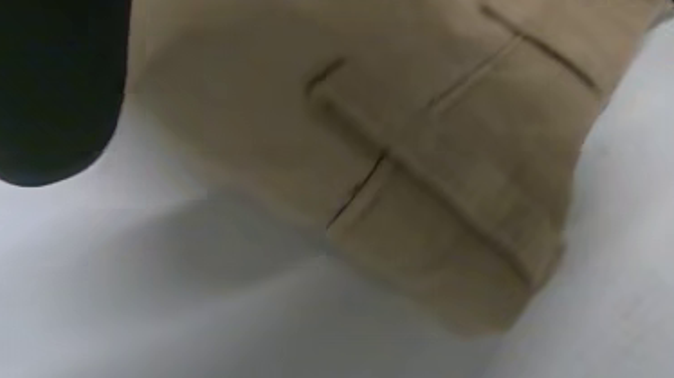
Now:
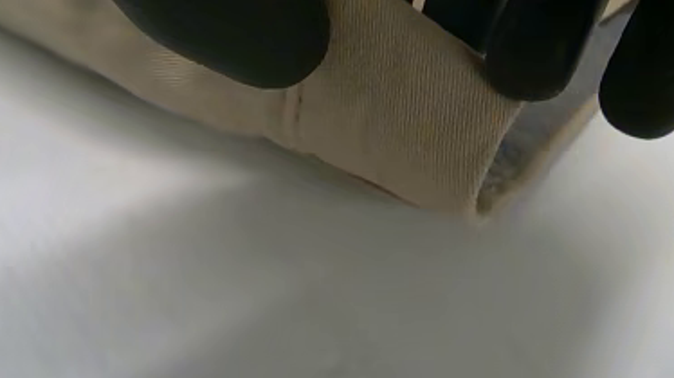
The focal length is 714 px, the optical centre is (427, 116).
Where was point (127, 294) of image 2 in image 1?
[649, 373]
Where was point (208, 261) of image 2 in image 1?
out of view
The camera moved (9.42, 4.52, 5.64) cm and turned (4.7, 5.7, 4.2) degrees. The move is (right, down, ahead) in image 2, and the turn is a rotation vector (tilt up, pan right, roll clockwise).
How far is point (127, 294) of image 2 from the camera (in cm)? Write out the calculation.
Same point in image 1: (649, 373)
Lens distortion: small
Without the rotation = (649, 373) rotated by (-4.7, -5.7, -4.2) degrees = (599, 418)
Disparity in x = 599 − 127 = 472 px
Pixels from centre = 599 − 427 = 172 px
Depth = (focal length × move right − pixels from centre × move ahead) / disparity = (714 × 9.42 − 172 × 5.64) / 472 = (6725.88 − 970.08) / 472 = 5755.8 / 472 = 12.2 cm
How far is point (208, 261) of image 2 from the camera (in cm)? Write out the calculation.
Same point in image 1: out of view, so can't triangulate
Depth ≈ 13.2 cm
